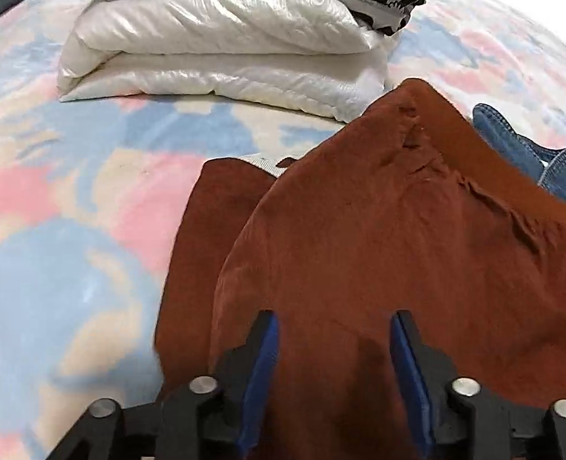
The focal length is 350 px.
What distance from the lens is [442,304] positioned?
0.508 feet

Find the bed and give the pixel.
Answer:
(22, 201)

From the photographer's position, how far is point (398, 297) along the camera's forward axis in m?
0.152

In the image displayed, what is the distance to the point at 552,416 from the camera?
0.052 m

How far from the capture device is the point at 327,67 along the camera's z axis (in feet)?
0.793

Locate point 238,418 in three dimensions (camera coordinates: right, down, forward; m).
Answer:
(-0.011, 0.041, 0.069)

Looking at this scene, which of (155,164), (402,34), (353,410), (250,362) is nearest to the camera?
(250,362)

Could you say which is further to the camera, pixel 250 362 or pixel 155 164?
pixel 155 164

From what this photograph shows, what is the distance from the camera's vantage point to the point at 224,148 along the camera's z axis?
0.231 meters

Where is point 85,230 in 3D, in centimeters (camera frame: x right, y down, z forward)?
(-11.3, 0.0, 17.5)

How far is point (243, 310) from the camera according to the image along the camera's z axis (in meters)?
0.133

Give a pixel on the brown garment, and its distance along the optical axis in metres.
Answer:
(444, 258), 0.170 metres

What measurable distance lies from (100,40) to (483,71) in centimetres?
45.9

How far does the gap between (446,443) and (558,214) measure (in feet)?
0.752

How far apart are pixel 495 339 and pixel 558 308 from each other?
0.054m

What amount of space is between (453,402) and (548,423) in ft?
0.082

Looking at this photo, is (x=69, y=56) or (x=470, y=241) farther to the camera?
(x=69, y=56)

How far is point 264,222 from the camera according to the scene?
0.498ft

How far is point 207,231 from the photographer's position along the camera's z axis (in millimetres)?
177
